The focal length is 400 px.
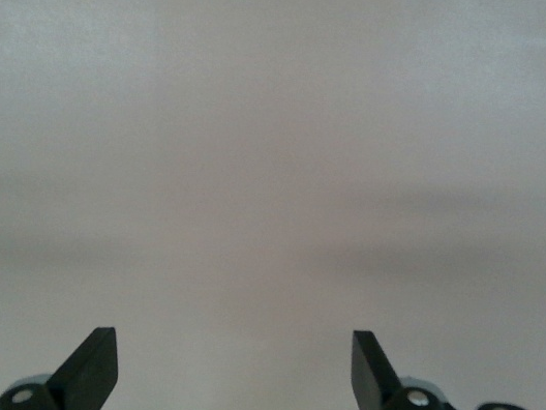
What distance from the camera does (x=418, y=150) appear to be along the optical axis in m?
0.501

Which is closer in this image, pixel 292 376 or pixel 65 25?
pixel 65 25

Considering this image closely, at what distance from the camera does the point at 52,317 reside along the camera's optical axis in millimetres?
548

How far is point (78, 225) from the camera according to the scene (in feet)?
1.700

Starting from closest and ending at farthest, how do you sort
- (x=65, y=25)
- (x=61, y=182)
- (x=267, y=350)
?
1. (x=65, y=25)
2. (x=61, y=182)
3. (x=267, y=350)

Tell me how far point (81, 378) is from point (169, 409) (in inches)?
21.02

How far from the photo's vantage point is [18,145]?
494 mm

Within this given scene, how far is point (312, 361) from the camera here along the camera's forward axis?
0.567 metres

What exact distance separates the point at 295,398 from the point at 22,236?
0.438 metres

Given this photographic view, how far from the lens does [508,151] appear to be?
0.502m

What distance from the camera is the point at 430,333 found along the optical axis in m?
0.559

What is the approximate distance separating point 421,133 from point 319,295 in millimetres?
248

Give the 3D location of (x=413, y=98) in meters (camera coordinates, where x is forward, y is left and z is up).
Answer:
(0.487, -0.171, 0.130)

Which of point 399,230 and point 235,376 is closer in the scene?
point 399,230

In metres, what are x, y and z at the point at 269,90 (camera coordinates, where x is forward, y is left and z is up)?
(0.482, 0.004, 0.139)

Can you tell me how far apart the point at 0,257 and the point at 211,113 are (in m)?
0.345

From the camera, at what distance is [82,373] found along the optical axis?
122 mm

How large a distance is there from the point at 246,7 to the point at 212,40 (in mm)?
55

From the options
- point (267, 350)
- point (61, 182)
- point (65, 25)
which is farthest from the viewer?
point (267, 350)

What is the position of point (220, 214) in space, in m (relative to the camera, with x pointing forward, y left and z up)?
(0.517, 0.068, -0.012)

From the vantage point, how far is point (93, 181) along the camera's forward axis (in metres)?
0.505

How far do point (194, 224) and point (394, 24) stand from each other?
1.132 feet

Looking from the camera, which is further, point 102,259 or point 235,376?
point 235,376
